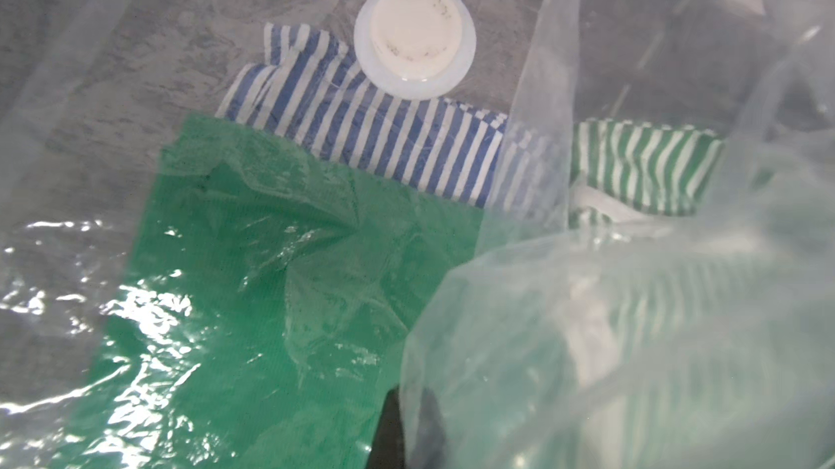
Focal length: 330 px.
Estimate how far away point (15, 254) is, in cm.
14.2
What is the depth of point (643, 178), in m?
0.209
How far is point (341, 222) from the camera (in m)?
0.173
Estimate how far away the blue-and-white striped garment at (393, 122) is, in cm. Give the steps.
Real size ≈ 14.2 cm
Edges: (249, 64), (494, 163)
Size in pixels = √((494 − 249)² + (163 − 64)²) = 264 px
Depth = focal length × real size ÷ size in pixels = 330 × 14.2 ÷ 264 = 17.8 cm
